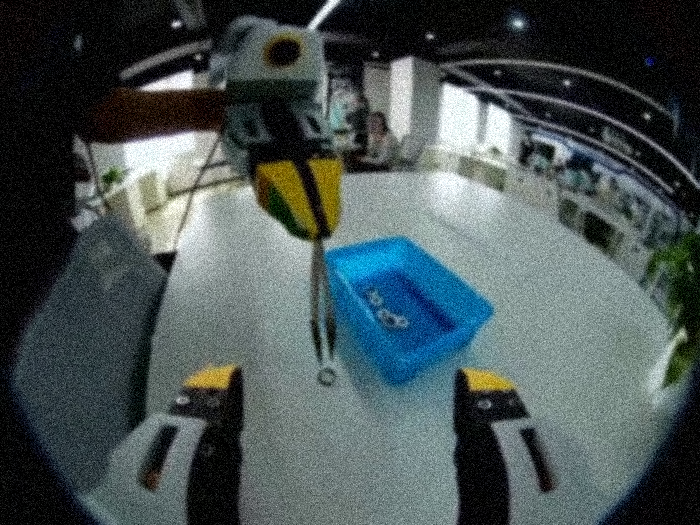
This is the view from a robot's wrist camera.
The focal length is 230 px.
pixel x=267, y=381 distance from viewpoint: 19 centimetres
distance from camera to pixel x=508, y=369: 19 centimetres
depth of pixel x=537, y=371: 18 centimetres
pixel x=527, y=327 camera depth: 24 centimetres
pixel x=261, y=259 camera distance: 35 centimetres
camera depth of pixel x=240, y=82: 11 centimetres
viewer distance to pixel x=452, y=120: 382 centimetres
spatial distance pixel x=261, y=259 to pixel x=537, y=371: 42 centimetres
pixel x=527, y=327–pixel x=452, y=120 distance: 513 centimetres
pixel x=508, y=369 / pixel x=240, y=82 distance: 35 centimetres
